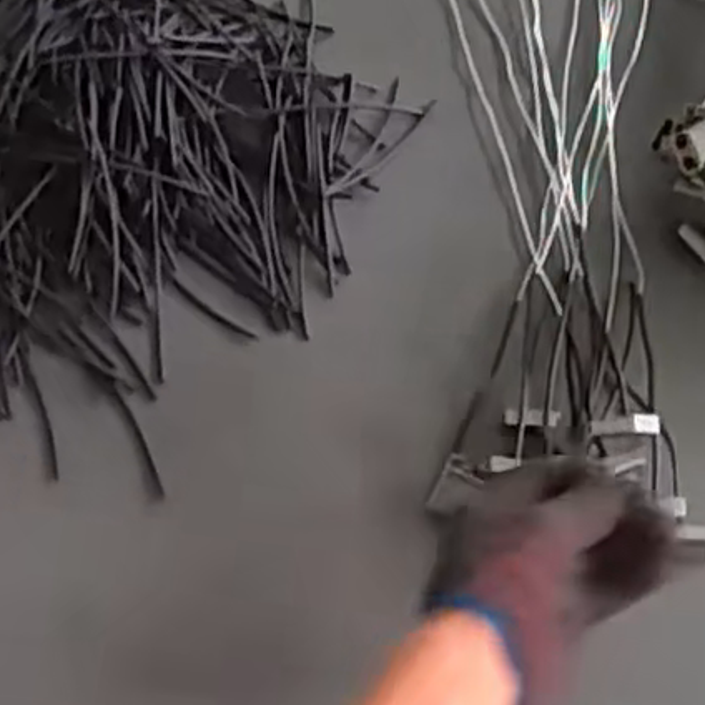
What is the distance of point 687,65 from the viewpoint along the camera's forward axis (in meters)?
0.920

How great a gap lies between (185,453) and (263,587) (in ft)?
0.345

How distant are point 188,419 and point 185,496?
5.4cm

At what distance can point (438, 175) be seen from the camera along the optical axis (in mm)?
825

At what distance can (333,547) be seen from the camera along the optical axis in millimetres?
696

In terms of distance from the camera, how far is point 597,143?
0.825 meters

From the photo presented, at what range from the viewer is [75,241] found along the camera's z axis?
787 mm

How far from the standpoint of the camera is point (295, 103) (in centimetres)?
85.3

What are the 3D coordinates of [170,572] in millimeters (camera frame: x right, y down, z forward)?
(-117, 141, 696)

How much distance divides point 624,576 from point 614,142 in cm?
38.8

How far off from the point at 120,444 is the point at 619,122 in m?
0.445

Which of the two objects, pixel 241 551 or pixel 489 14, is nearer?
pixel 241 551

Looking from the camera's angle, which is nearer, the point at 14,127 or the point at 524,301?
the point at 524,301

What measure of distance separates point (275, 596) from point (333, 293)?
0.715 ft

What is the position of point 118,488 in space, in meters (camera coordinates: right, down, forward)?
(-0.154, 0.089, 0.714)

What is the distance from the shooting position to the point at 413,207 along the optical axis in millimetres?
809

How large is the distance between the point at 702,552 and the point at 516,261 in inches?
9.35

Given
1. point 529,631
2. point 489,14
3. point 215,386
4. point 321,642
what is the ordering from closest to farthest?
point 529,631 → point 321,642 → point 215,386 → point 489,14

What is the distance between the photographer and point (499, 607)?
48.4 cm

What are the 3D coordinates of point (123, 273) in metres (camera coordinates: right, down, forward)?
(-0.165, -0.057, 0.779)

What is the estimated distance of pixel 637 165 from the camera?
0.805 meters

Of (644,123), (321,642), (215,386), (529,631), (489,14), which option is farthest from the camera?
(489,14)

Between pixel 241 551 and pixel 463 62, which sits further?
pixel 463 62
